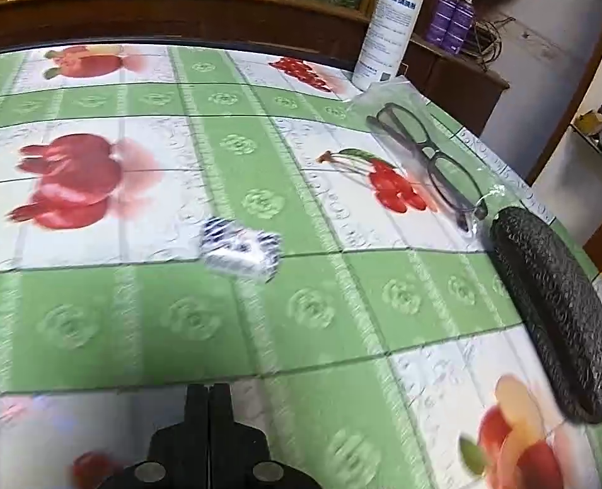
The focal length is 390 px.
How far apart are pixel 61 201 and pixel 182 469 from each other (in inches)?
6.03

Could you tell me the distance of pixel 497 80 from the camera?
4.073ft

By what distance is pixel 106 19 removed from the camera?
791 millimetres

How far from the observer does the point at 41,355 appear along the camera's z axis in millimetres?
112

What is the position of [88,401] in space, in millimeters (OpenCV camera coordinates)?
(-69, 52, 108)

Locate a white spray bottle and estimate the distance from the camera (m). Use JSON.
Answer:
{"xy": [388, 29], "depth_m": 0.357}

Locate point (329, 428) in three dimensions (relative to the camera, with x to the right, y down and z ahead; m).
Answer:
(0.013, 0.067, 0.133)

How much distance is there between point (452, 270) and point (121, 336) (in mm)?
187

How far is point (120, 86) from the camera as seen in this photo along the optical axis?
27.1 centimetres

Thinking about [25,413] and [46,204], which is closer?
[25,413]

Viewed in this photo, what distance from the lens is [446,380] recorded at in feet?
0.546

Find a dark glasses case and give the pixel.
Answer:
[558,316]

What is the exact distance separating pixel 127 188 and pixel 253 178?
0.073m

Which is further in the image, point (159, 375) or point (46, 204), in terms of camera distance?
point (46, 204)

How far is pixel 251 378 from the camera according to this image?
0.450 feet

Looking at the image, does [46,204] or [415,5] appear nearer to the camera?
[46,204]

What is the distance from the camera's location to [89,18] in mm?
767

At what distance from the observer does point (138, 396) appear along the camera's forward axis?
116 mm

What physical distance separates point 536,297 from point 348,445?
15.8 centimetres
